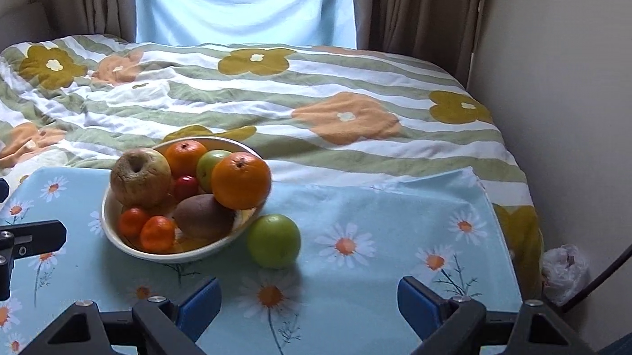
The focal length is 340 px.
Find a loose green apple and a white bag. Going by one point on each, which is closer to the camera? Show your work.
Loose green apple: pixel (274, 241), depth ~ 30.3 cm
White bag: pixel (567, 272), depth ~ 62.0 cm
Comparison: 30.3 < 62.0
Closer to the camera: loose green apple
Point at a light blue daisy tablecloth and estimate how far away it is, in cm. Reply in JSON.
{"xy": [392, 249], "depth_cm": 34.9}
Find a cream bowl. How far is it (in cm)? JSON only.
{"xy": [113, 231], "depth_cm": 31.7}
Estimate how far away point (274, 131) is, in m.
0.788
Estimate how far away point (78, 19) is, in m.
1.212
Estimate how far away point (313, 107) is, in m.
0.909
